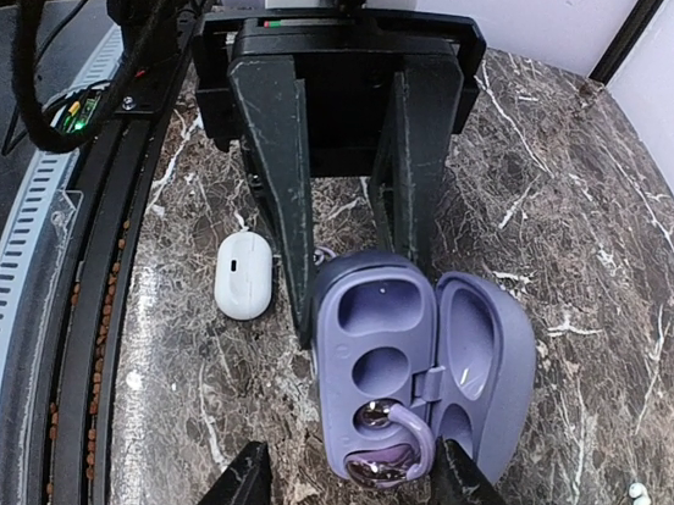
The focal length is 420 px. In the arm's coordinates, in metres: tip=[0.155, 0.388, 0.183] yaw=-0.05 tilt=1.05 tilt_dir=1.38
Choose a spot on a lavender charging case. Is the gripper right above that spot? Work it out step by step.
Lavender charging case: at (447, 350)
Where the gripper would land: (348, 461)
Error right in the picture ≈ 0.018 m
Error up in the picture ≈ 0.023 m
Picture right, in the arm's axes = (cos(yaw), sin(yaw)) = (cos(-0.05), sin(-0.05)) = (0.999, -0.050)
Picture up, in the arm's axes = (-sin(yaw), cos(yaw)) = (0.050, 0.999)
Move = error right × picture right + error up × picture up = 0.018 × (0.999, -0.050) + 0.023 × (0.050, 0.999) = (0.019, 0.022) m
Target = tip + move = (0.155, 0.388) + (0.019, 0.022) = (0.174, 0.410) m
Length of the move = √(0.019² + 0.022²) = 0.029 m
Lined up (within 0.02 m)? 0.029 ≥ 0.02, so no
